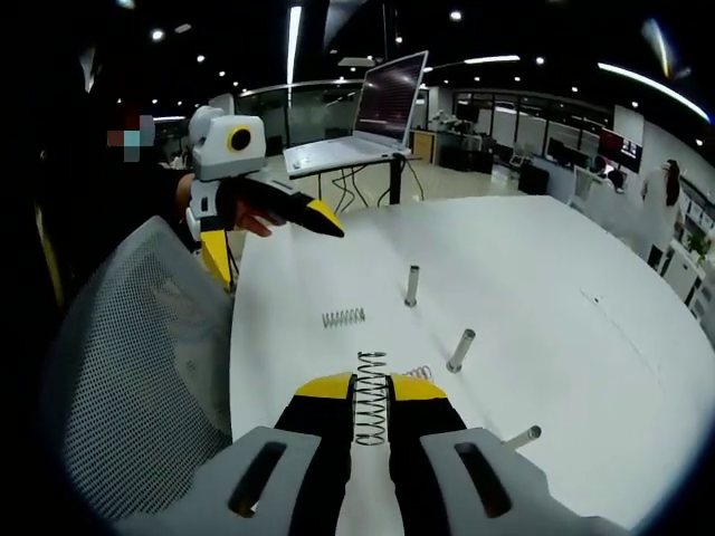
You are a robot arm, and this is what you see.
The range offset of the point at (x=482, y=149) beyond the point at (x=454, y=336) is 4.1 metres.
The range offset of the point at (x=473, y=130) beyond the point at (x=225, y=166) is 4.1 metres.
The range offset of the point at (x=274, y=96) beyond the point at (x=280, y=344) is 4.0 metres.
